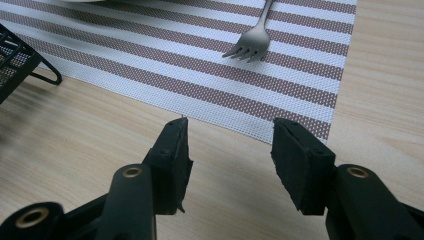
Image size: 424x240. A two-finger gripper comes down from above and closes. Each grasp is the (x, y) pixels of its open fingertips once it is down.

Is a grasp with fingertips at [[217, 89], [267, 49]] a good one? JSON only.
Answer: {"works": false, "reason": "slips"}

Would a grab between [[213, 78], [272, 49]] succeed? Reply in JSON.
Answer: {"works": false, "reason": "slips"}

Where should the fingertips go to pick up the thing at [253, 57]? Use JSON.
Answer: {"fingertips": [[212, 54], [276, 73]]}

